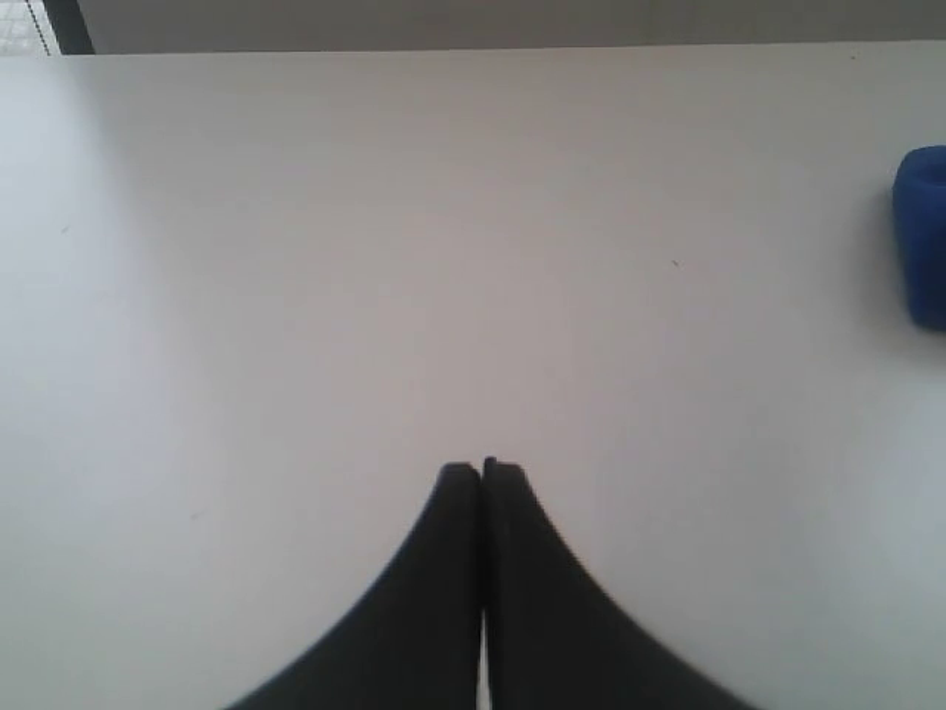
Tell the distance of the fingers tips to the blue towel @ (x=923, y=232).
a: 18.2 centimeters b: 131.9 centimeters c: 35.2 centimeters d: 68.2 centimeters
=> c
